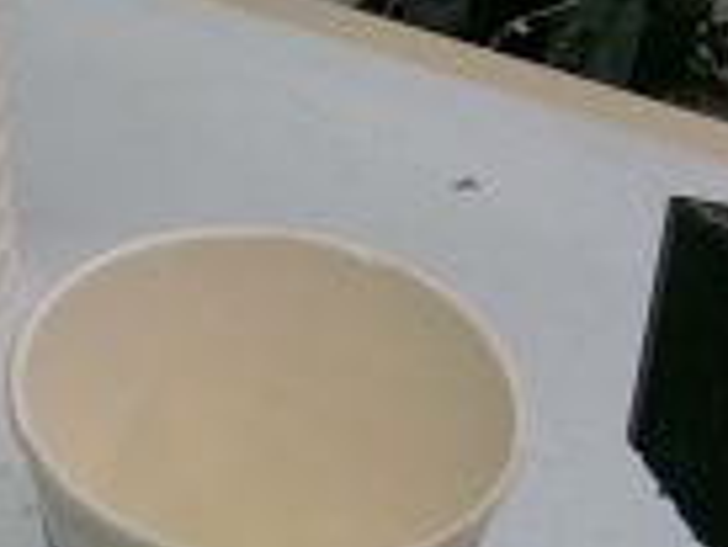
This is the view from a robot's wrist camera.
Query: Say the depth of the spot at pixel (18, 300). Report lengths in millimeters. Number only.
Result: 330
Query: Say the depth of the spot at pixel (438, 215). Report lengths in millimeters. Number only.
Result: 394
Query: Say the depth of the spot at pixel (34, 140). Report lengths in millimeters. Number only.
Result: 409
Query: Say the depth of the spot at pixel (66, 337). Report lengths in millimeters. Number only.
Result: 185
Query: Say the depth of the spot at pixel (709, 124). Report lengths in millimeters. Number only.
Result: 469
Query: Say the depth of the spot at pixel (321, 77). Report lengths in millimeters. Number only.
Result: 474
